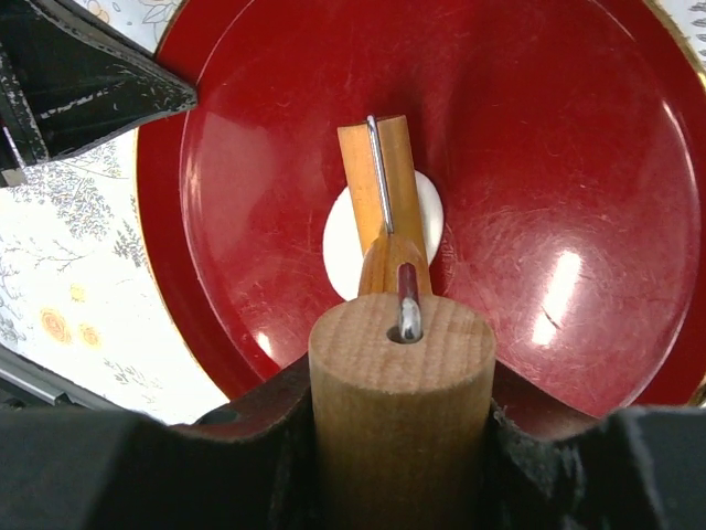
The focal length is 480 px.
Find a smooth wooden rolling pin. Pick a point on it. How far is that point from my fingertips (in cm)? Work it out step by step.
Where the fingertips would meet: pixel (399, 329), depth: about 14.9 cm
Smooth wooden rolling pin: pixel (398, 375), depth: about 7.5 cm
Ahead = object depth - fingertip depth = 7.5 - 14.9 = -7.4 cm
Right of the fingertips: about 0.0 cm
Down from the fingertips: about -0.2 cm
Straight-line distance = sqrt(ahead^2 + right^2 + down^2) = sqrt((-7.4)^2 + 0.0^2 + (-0.2)^2) = 7.4 cm
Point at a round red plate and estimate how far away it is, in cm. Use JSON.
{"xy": [551, 96], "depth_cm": 19.9}
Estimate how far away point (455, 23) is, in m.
0.203
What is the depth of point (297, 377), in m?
0.097
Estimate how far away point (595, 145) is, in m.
0.199
